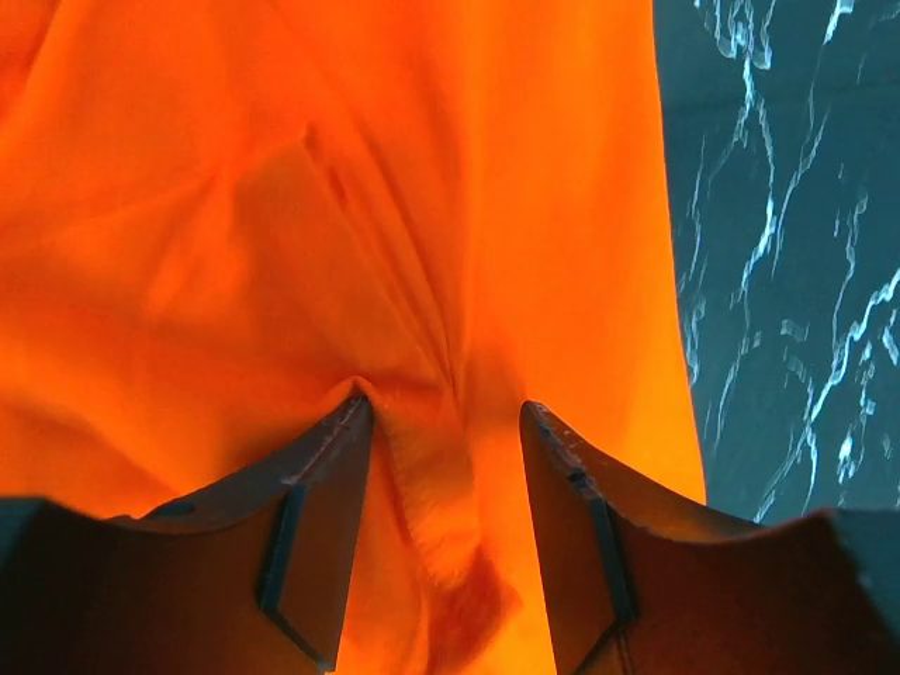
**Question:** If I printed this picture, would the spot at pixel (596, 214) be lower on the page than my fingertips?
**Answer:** no

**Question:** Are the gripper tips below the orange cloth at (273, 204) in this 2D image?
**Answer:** yes

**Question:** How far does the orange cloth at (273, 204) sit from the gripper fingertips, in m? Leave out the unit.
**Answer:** 0.07

